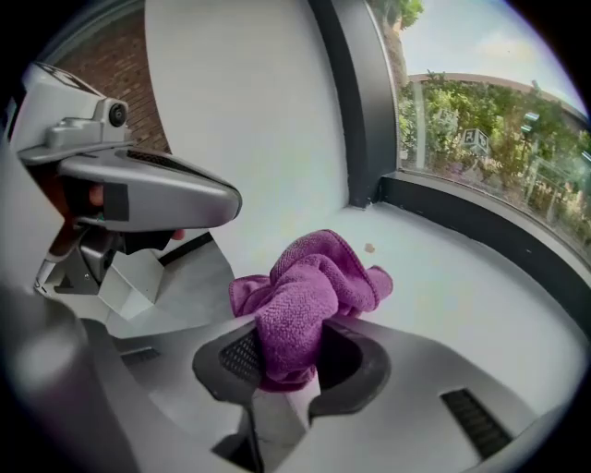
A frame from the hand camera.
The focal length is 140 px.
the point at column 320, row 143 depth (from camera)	7.7 inches.
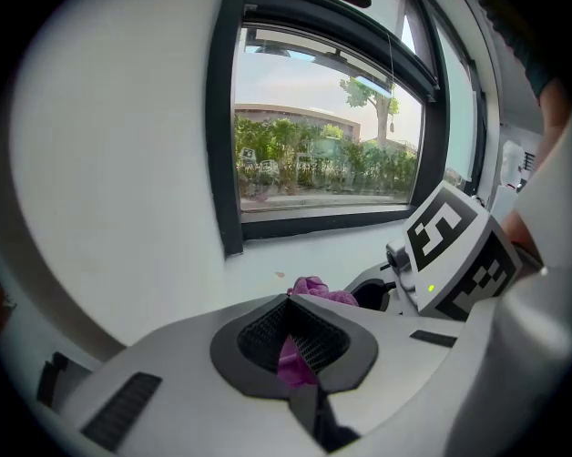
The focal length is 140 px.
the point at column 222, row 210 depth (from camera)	10.0 inches.
